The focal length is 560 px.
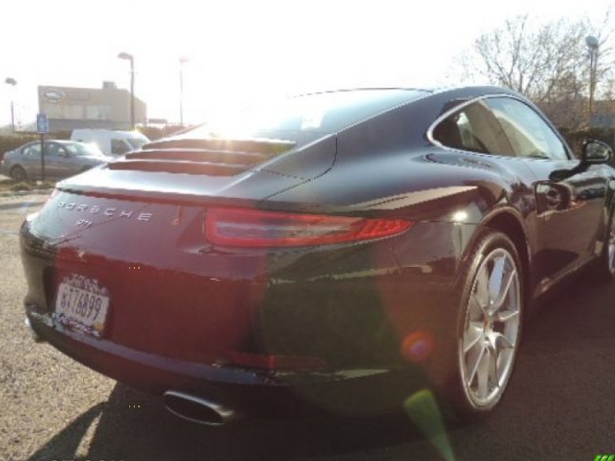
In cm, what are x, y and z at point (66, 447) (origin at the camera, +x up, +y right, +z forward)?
(-81, -90, 212)

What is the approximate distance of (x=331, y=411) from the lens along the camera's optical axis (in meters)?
1.79

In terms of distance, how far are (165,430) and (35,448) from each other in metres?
0.47

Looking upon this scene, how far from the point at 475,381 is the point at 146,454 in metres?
1.30

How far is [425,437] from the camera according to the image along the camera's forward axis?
84.7 inches

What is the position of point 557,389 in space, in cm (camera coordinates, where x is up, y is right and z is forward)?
(-73, 116, 258)

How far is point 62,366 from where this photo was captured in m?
2.83

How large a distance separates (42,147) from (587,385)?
1576 centimetres

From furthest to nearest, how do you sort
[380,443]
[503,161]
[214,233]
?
1. [503,161]
2. [380,443]
3. [214,233]

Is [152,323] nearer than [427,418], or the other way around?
[152,323]

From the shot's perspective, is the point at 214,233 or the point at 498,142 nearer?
the point at 214,233

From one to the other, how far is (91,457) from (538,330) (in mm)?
2566

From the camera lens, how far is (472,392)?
2193 mm

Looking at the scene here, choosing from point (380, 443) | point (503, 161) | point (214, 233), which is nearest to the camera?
point (214, 233)

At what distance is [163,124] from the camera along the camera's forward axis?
38.2 metres

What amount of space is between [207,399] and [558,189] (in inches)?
89.5

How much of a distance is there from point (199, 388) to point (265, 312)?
0.32 m

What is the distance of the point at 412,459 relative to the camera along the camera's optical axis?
203 centimetres

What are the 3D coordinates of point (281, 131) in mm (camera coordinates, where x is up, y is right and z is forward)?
(426, -113, 2403)

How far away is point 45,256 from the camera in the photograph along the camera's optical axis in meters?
2.12

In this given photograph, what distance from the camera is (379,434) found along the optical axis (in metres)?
2.19

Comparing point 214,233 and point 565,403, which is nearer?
point 214,233

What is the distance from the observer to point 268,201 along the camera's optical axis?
1735mm
